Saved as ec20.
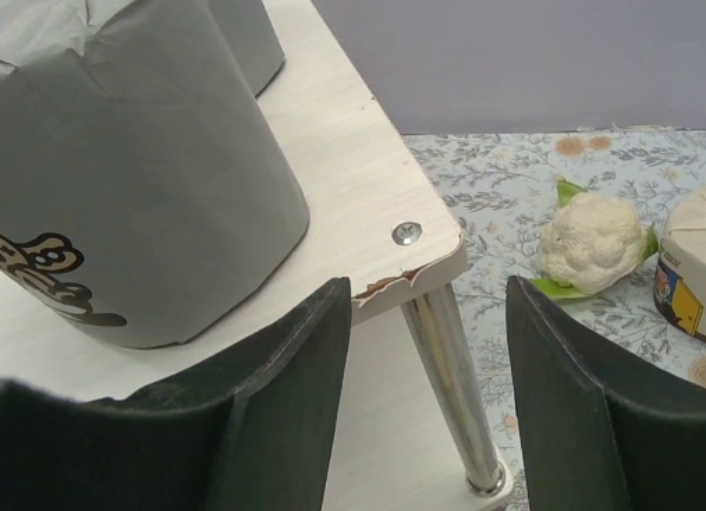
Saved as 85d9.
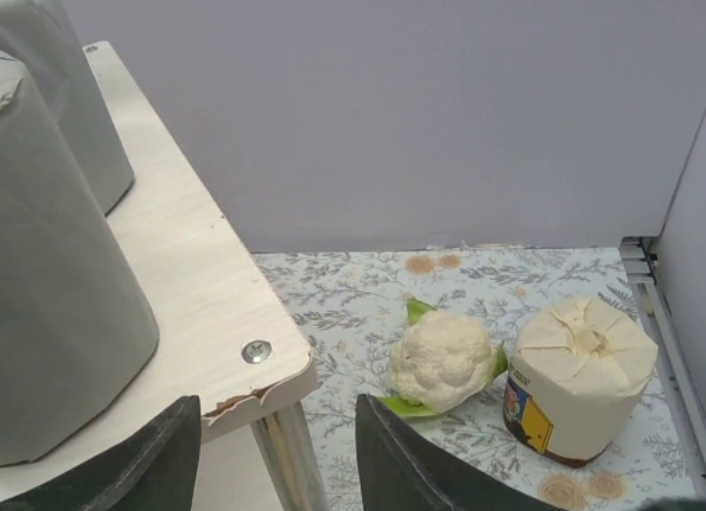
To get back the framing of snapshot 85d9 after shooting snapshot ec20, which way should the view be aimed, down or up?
up
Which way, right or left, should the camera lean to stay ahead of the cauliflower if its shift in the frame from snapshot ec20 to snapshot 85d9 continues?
left
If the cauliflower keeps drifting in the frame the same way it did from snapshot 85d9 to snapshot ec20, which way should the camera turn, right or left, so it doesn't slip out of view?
right
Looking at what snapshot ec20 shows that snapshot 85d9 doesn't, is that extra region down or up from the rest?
down
